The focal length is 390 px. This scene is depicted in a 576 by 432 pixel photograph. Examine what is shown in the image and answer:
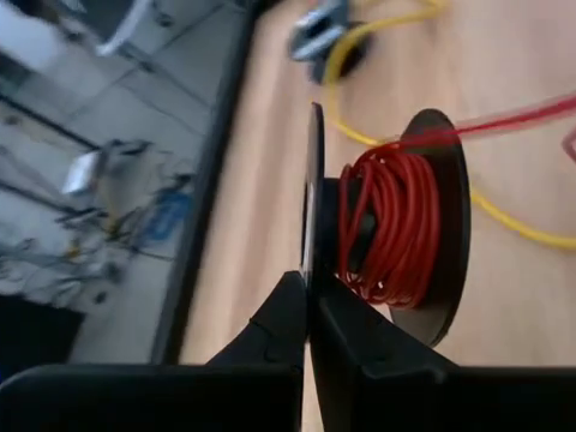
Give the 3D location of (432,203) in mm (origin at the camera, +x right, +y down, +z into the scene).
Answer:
(39, -3, 106)

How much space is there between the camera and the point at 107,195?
2539 mm

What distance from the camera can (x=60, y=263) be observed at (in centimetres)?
232.7

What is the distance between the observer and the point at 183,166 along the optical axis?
2.05 m

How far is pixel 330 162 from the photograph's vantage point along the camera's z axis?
0.30 meters

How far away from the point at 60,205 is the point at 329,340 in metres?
2.94

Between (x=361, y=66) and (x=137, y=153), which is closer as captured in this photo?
(x=361, y=66)

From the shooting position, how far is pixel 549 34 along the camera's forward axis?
0.23 metres

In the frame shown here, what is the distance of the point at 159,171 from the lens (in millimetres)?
2215

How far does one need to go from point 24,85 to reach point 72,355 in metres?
3.90

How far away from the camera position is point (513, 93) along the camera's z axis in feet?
0.76

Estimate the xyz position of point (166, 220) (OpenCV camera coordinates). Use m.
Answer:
(-0.610, 0.021, 1.923)

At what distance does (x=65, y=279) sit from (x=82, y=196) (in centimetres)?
54.8

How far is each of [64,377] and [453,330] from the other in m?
0.20

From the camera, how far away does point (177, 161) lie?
2.11 metres

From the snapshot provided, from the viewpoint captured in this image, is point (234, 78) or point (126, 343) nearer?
point (234, 78)

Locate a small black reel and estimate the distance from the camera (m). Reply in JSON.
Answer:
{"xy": [413, 228], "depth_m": 0.104}

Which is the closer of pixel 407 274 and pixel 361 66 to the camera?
pixel 407 274
